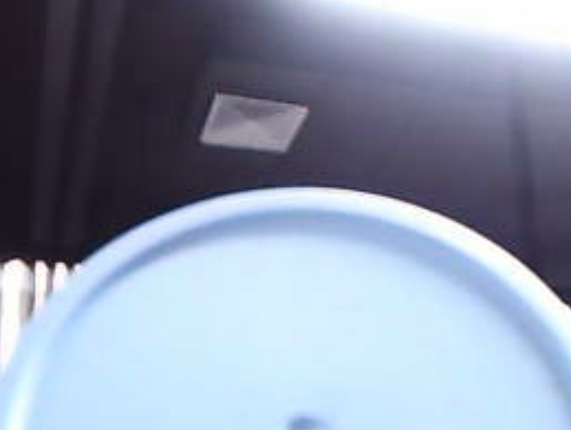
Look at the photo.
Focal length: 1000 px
How far back from the lens is point (453, 281)?
Answer: Its depth is about 0.10 meters.
Give the depth of point (173, 221) relative to the camera.
Answer: About 0.11 meters from the camera.
From this vantage point, how far off is point (155, 252)?
Answer: Close to 0.10 meters.
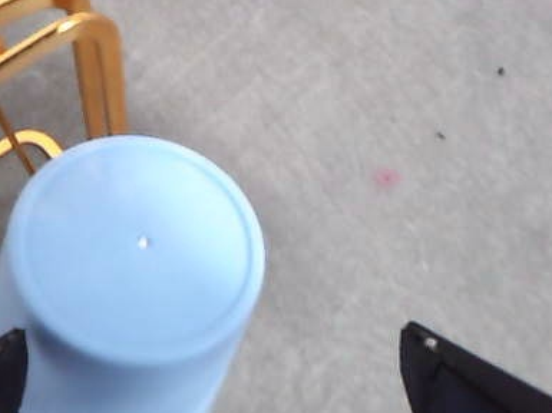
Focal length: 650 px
How far back from the lens is point (336, 7)?
Answer: Its depth is about 0.34 meters.
Give the depth of point (245, 149) relative to the camera.
Answer: About 0.31 meters from the camera.
From this vantage point, how far off is point (53, 393)?
Answer: Close to 0.14 meters.
